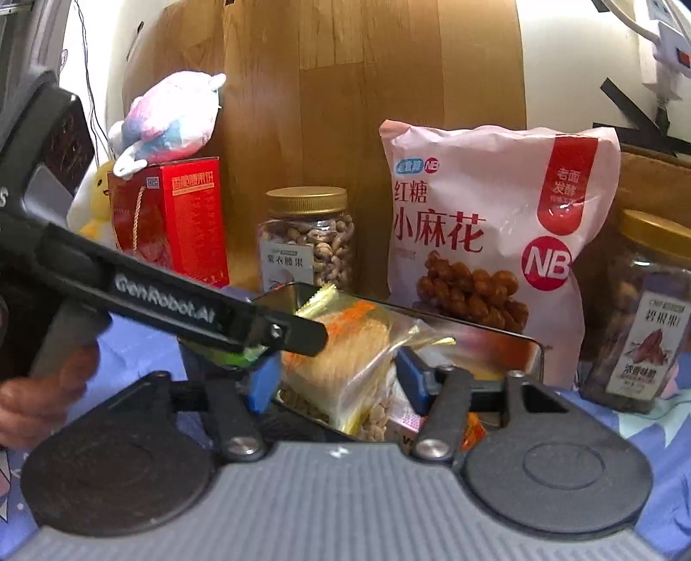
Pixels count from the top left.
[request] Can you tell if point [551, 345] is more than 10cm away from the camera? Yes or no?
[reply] Yes
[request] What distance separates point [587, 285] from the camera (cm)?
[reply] Roughly 22.5cm
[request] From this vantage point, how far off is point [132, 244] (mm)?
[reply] Roughly 429mm
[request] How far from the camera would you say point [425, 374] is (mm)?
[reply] Roughly 100mm
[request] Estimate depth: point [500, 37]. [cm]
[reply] Roughly 23.3cm
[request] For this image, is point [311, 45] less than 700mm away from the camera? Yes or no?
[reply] Yes
